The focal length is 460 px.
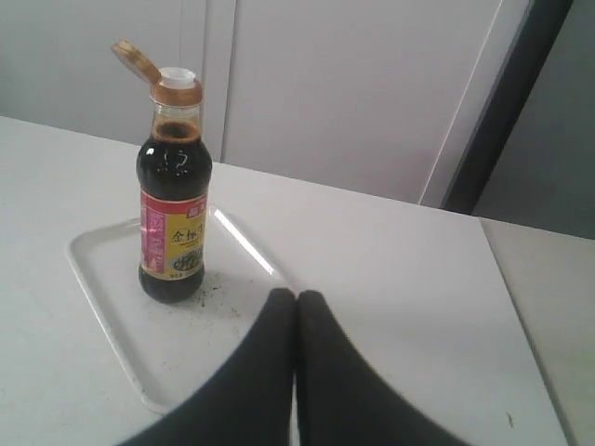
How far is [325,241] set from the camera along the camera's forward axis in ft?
2.013

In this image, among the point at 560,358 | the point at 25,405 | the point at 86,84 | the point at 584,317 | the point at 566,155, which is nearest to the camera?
the point at 25,405

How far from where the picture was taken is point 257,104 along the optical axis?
1.086 m

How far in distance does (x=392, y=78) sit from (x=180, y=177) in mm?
740

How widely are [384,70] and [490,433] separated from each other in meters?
0.771

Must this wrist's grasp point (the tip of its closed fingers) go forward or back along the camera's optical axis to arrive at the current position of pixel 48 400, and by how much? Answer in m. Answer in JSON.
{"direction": "forward", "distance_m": 0.255}

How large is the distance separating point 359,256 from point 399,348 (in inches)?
5.69

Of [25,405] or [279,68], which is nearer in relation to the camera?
[25,405]

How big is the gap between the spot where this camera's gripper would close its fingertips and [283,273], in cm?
42.9

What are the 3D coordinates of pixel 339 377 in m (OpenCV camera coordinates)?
(0.007, 0.029, 0.077)

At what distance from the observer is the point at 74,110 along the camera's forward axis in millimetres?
1183

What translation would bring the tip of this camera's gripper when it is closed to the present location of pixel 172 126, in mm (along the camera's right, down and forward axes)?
(-101, -95, 258)

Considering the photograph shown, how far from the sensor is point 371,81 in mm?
1021

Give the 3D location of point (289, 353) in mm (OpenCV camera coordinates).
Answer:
(-1, 29, 88)

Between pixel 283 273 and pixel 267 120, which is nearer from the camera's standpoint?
pixel 283 273

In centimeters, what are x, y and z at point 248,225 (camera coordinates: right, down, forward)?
(-6.3, 2.9, 61.3)

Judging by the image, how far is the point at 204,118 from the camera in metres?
1.118

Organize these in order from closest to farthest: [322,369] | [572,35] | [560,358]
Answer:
[322,369] → [560,358] → [572,35]

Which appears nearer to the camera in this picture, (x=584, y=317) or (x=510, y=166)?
(x=584, y=317)

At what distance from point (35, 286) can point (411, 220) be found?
49.3cm

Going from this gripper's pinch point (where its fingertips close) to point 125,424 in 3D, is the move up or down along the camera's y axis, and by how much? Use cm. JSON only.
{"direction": "down", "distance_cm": 14.4}

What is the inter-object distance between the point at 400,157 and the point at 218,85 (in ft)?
1.533

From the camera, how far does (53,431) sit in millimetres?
355

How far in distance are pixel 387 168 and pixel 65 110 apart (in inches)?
32.82

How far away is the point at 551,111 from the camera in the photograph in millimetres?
960

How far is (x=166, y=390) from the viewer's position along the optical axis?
1.306 feet

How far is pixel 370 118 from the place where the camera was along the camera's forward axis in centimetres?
106.3
